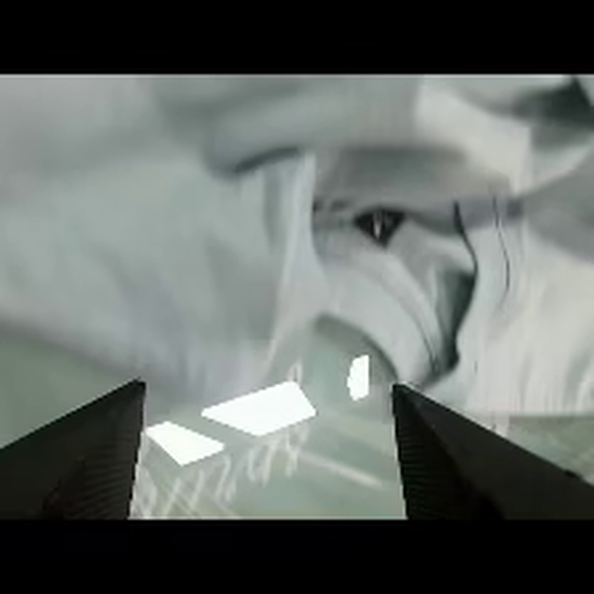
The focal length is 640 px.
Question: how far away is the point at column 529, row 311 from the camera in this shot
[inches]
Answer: 13.2 in

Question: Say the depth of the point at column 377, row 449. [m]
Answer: 0.286 m

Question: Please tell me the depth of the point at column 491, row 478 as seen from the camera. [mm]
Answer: 83 mm

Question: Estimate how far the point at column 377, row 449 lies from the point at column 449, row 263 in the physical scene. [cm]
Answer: 8.9 cm

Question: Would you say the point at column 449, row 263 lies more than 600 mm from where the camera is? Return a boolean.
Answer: False

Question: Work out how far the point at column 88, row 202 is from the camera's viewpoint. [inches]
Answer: 6.9 in

